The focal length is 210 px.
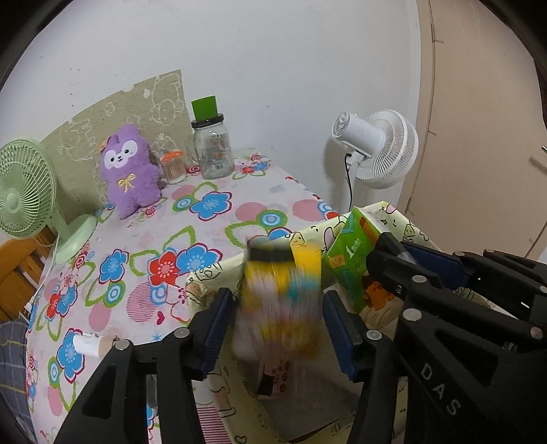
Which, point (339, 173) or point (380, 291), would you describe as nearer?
point (380, 291)

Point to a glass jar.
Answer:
(212, 150)

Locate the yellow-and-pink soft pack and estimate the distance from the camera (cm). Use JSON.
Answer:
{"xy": [280, 301], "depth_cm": 11.5}

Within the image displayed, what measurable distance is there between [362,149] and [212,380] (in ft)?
2.21

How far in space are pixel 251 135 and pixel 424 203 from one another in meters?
0.99

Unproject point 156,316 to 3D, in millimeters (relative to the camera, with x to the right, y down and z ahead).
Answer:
(-150, 98, 221)

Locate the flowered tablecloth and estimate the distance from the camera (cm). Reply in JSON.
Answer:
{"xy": [205, 219], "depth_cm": 34.9}

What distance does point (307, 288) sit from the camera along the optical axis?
0.12 metres

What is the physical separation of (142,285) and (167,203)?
20.9 cm

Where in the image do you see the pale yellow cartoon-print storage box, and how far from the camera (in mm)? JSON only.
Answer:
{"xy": [205, 277], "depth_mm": 142}

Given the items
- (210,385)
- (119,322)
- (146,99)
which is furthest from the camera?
(146,99)

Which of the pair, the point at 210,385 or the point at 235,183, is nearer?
the point at 210,385

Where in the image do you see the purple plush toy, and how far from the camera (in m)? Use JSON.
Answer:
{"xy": [130, 171], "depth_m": 0.358}

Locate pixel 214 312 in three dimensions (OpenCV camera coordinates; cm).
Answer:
(-2.9, 3.5, 9.2)

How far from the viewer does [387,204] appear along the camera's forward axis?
185 mm

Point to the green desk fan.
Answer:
[26, 198]

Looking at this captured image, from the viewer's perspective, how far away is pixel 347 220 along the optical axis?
0.14 metres

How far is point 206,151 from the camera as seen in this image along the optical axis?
1.331ft

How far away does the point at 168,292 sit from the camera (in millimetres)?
246

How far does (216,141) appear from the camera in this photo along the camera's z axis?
400 millimetres

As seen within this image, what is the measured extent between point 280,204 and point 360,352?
312mm

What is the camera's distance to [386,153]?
53.5cm

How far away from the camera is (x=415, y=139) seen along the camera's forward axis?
47.4 centimetres
